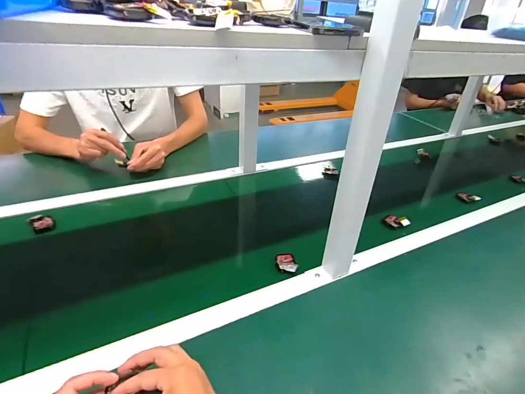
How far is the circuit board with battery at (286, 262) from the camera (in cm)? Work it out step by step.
Opposite edges: (275, 264), (298, 264)
True size: about 4.5 cm
Apparent size = 298 - 275 = 23 px
Focal length: about 310 px
Depth = focal length * true size / apparent size = 310 * 4.5 / 23 = 60.7 cm
